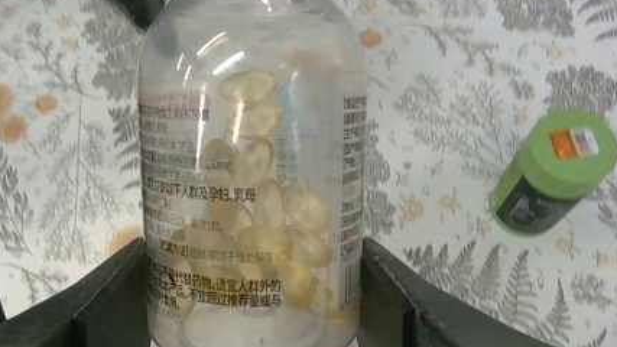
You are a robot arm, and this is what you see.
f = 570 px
required jaw opening for the green bottle at x=571, y=149: 4.8 centimetres
more distant of the pill at x=307, y=207 / the green bottle at x=571, y=149: The green bottle
